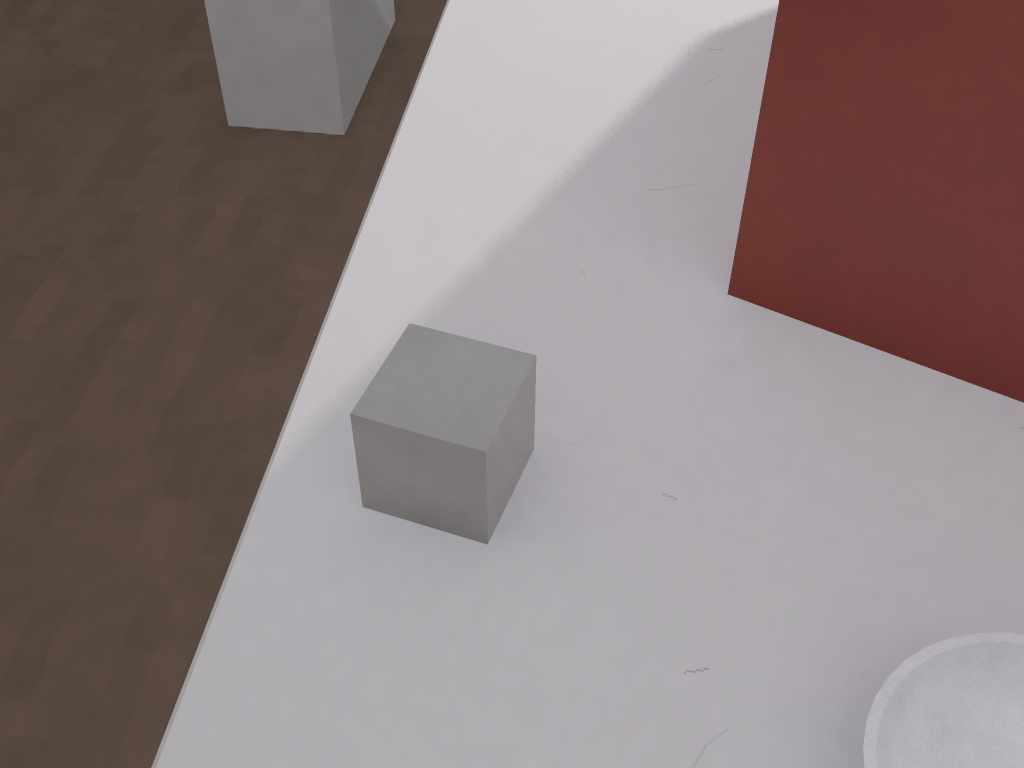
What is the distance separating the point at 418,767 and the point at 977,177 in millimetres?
241

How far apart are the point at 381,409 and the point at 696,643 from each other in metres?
0.11

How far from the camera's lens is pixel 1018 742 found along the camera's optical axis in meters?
0.30

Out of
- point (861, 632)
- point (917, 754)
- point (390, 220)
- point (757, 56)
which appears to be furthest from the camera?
point (757, 56)

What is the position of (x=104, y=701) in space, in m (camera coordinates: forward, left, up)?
(1.213, 0.426, -0.332)

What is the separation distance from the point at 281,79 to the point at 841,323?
5.409 feet

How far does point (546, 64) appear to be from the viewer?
0.56m

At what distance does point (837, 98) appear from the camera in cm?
36.6

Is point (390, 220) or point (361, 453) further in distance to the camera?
point (390, 220)

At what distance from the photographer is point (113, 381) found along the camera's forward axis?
155.2 cm

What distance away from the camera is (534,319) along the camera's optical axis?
42.8 centimetres

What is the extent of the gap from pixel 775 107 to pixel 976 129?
0.06 metres

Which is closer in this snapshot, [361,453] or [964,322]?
[361,453]

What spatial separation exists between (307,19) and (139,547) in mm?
910

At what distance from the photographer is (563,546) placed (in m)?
0.35

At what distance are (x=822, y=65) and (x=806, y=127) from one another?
0.02 metres

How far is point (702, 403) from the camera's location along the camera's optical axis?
398 mm

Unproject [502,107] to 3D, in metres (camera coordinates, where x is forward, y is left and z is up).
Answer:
(0.533, 0.004, 0.127)

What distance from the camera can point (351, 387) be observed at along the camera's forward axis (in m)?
0.40

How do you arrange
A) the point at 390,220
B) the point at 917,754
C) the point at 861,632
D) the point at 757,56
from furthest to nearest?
the point at 757,56 > the point at 390,220 > the point at 861,632 > the point at 917,754

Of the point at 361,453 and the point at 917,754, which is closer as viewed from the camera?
the point at 917,754

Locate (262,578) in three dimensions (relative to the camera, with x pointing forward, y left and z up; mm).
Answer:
(345, 74, -58)

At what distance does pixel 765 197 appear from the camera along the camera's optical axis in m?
0.40
